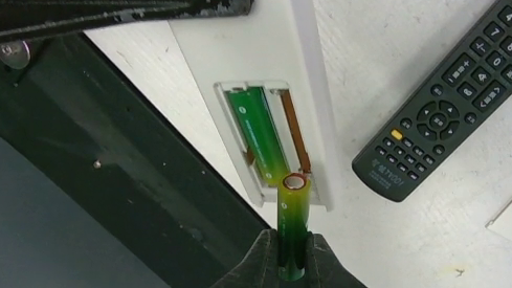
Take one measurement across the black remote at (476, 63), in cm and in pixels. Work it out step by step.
Physical size ≈ 4.5 cm
Opposite edges: (458, 45), (508, 95)
Apparent size = √((508 - 458)² + (95 - 45)²) = 71 px
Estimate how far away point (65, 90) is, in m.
0.330
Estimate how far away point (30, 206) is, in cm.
40.0
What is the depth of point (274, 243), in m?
0.125
